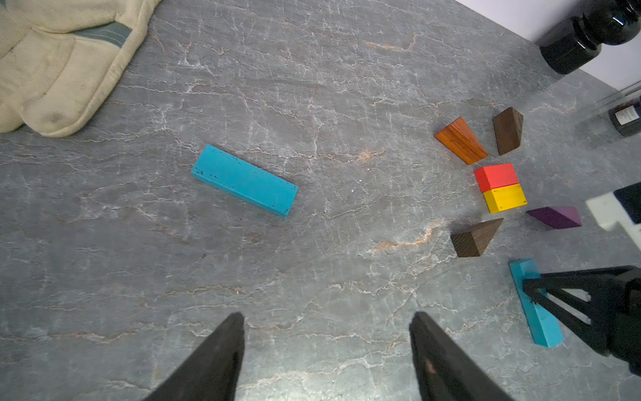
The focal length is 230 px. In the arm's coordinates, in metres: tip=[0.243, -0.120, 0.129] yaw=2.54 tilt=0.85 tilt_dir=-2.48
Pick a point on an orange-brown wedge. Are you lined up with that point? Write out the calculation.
Orange-brown wedge: at (460, 140)
Spot straight below the gripper: (280, 301)
Gap right in the picture ≈ 0.220 m
Gap up in the picture ≈ 0.178 m
Picture right, in the arm's axes = (cos(yaw), sin(yaw)) = (cos(2.54), sin(2.54)) = (-0.824, 0.566)
Picture up, in the arm's axes = (-sin(yaw), cos(yaw)) = (-0.566, -0.824)
Move = gap right × picture right + gap up × picture up = 0.220 × (-0.824, 0.566) + 0.178 × (-0.566, -0.824) = (-0.282, -0.022) m
Goal = tip + move = (0.243, -0.120) + (-0.282, -0.022) = (-0.039, -0.142) m
Length of the move = √((-0.282)² + (-0.022)²) = 0.283 m
Lined up (within 0.02 m)? 0.283 ≥ 0.02, so no
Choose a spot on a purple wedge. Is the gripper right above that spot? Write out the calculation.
Purple wedge: at (556, 217)
Spot straight below the gripper: (280, 301)
Gap right in the picture ≈ 0.377 m
Gap up in the picture ≈ 0.092 m
Picture right, in the arm's axes = (cos(yaw), sin(yaw)) = (cos(2.54), sin(2.54)) = (-0.824, 0.566)
Picture up, in the arm's axes = (-sin(yaw), cos(yaw)) = (-0.566, -0.824)
Move = gap right × picture right + gap up × picture up = 0.377 × (-0.824, 0.566) + 0.092 × (-0.566, -0.824) = (-0.363, 0.138) m
Goal = tip + move = (0.243, -0.120) + (-0.363, 0.138) = (-0.120, 0.018) m
Length of the move = √((-0.363)² + 0.138²) = 0.388 m
Lined up (within 0.02 m)? 0.388 ≥ 0.02, so no
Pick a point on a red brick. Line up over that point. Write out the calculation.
Red brick: at (495, 176)
Spot straight below the gripper: (280, 301)
Gap right in the picture ≈ 0.277 m
Gap up in the picture ≈ 0.138 m
Picture right, in the arm's axes = (cos(yaw), sin(yaw)) = (cos(2.54), sin(2.54)) = (-0.824, 0.566)
Picture up, in the arm's axes = (-sin(yaw), cos(yaw)) = (-0.566, -0.824)
Move = gap right × picture right + gap up × picture up = 0.277 × (-0.824, 0.566) + 0.138 × (-0.566, -0.824) = (-0.306, 0.043) m
Goal = tip + move = (0.243, -0.120) + (-0.306, 0.043) = (-0.063, -0.077) m
Length of the move = √((-0.306)² + 0.043²) = 0.309 m
Already lined up (within 0.02 m)? 0.309 ≥ 0.02, so no
